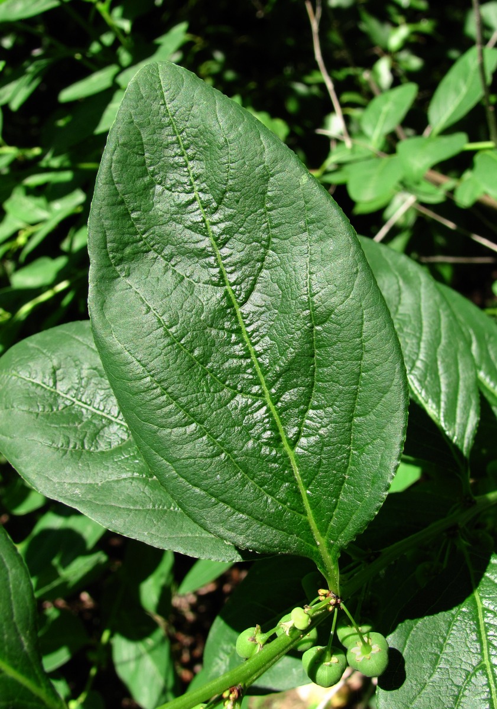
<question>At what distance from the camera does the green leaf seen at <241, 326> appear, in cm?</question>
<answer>About 16.7 centimeters</answer>
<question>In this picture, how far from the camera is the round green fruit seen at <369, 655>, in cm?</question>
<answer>About 16.3 centimeters</answer>
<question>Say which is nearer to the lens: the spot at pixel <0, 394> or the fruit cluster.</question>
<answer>The fruit cluster</answer>
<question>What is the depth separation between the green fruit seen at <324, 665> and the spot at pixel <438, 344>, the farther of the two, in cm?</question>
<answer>About 5.8 centimeters</answer>
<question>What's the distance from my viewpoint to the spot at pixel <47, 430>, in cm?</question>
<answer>About 19.6 centimeters</answer>
